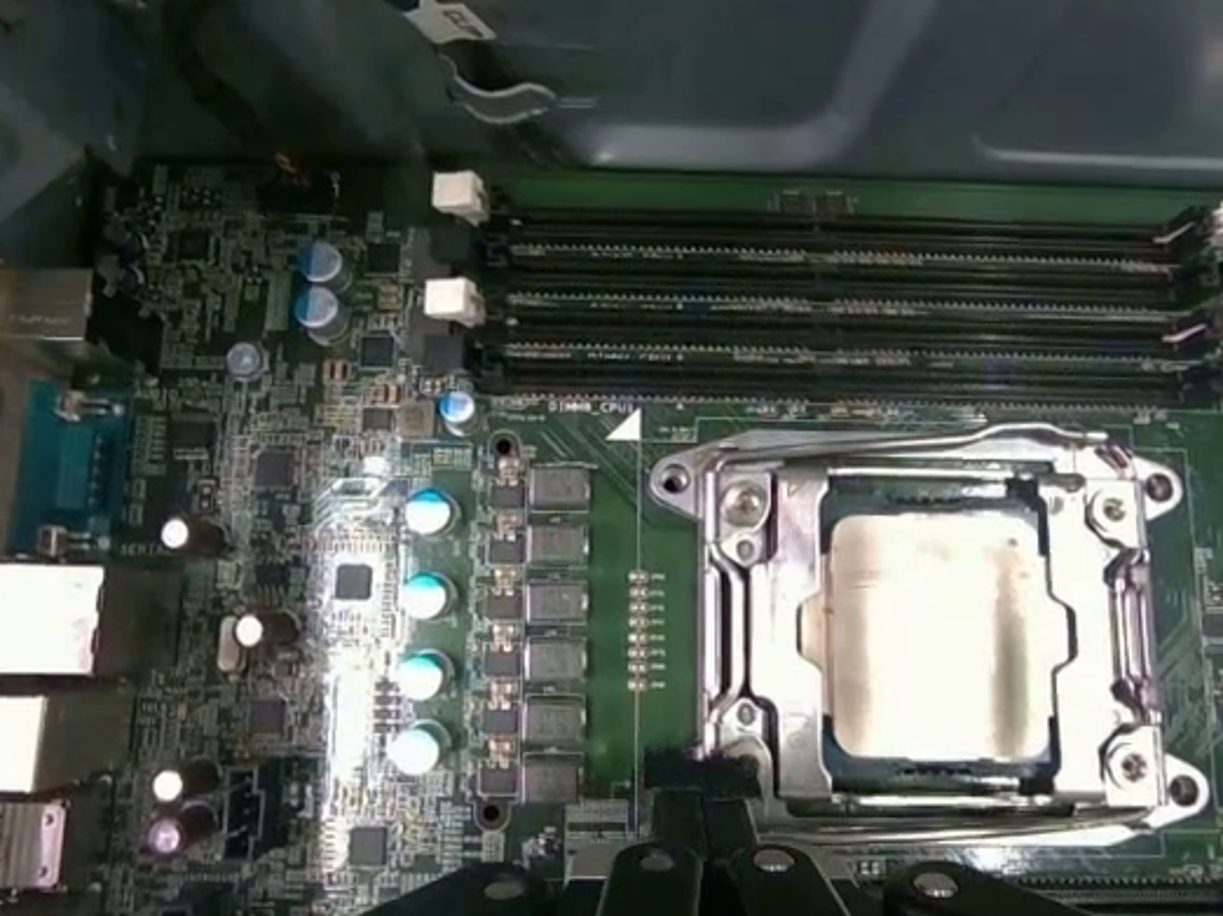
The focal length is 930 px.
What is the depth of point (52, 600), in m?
0.141
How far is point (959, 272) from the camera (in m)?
0.186
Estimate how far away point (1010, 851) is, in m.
0.167
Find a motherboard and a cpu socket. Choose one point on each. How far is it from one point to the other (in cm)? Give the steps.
Motherboard: at (401, 460), depth ≈ 17.7 cm
Cpu socket: at (928, 624), depth ≈ 16.7 cm
Difference across the image ≈ 10.2 cm
Depth difference = 17.7 - 16.7 = 1.0 cm
Total distance = sqrt(difference across the image^2 + depth difference^2) = sqrt(10.2^2 + 1.0^2) = 10.2 cm
